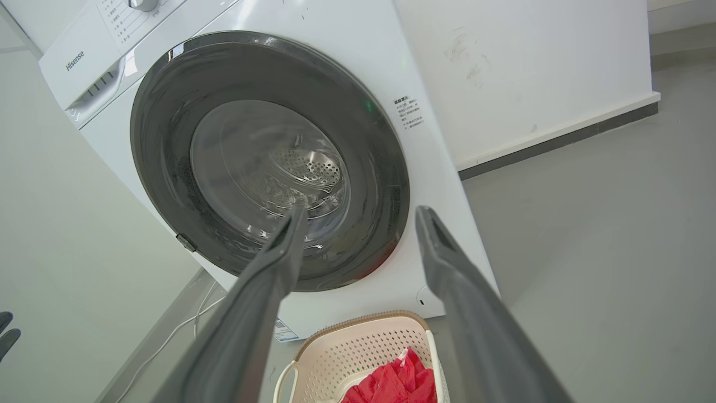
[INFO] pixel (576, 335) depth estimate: 20.2 in.
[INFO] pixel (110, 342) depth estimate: 39.9 in.
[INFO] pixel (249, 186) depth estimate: 23.2 in.
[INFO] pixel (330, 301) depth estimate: 26.4 in.
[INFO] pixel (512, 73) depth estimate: 34.7 in.
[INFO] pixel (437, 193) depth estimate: 18.4 in.
